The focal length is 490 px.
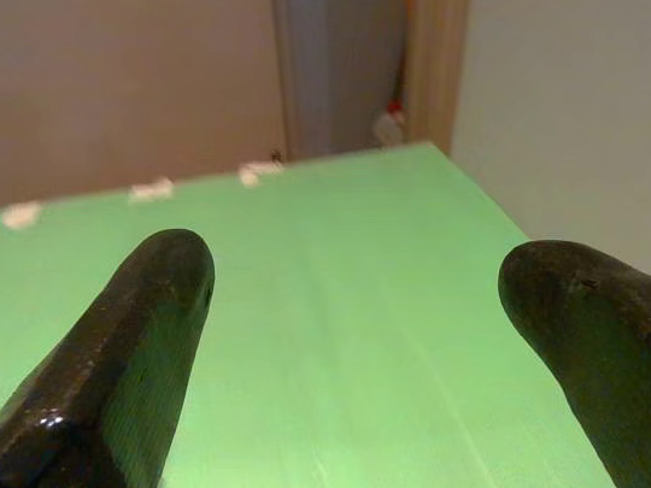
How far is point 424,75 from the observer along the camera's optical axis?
923 mm

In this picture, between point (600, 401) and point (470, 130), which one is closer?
point (600, 401)

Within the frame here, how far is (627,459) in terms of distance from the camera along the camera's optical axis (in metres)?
0.07

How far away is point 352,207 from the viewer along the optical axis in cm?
51.0

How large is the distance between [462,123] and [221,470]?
44.1cm

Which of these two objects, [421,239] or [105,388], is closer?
[105,388]

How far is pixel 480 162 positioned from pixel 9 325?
1.538 ft

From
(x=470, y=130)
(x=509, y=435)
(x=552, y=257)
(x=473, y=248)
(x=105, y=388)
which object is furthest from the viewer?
(x=470, y=130)

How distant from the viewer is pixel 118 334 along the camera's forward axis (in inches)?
2.56

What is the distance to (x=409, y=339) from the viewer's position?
1.171 ft

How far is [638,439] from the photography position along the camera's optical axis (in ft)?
0.22

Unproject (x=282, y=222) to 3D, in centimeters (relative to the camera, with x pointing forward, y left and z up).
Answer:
(49.5, 4.3, 2.2)

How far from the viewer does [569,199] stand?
39.8 centimetres

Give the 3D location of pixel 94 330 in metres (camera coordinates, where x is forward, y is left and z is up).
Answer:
(0.065, 0.031, -0.012)

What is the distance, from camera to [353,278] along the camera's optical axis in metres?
0.42

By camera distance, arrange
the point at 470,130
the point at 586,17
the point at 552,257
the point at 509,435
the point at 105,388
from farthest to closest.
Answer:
the point at 470,130 → the point at 586,17 → the point at 509,435 → the point at 552,257 → the point at 105,388

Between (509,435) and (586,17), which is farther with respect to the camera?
(586,17)

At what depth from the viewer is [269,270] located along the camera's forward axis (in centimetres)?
43.1

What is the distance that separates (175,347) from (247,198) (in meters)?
0.47

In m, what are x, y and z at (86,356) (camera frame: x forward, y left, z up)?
(0.061, 0.030, -0.014)

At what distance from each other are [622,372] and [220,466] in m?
0.26

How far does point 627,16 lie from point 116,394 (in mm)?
385

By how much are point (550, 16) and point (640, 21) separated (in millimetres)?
97
